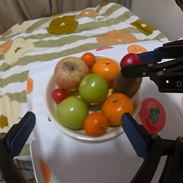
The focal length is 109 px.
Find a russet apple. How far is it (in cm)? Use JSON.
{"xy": [71, 75], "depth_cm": 19.5}
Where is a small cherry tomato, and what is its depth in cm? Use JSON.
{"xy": [59, 95], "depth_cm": 20.9}
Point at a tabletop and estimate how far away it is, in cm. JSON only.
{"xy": [88, 165], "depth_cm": 15.3}
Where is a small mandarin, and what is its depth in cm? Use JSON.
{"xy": [96, 124], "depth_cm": 14.9}
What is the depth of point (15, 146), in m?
0.066
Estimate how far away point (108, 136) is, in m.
0.154
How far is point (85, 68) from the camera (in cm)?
20.9
